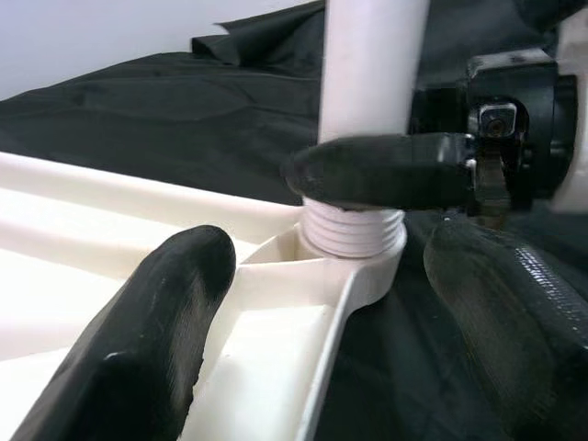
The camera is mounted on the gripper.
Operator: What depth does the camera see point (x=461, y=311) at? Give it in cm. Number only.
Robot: 8.3
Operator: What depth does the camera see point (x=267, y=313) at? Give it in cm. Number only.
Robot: 16.9
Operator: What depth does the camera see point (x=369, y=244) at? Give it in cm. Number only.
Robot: 16.8
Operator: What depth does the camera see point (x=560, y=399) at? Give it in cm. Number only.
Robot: 5.7
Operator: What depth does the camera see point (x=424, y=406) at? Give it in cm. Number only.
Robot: 15.8
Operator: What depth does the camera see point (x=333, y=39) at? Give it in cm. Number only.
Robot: 13.2
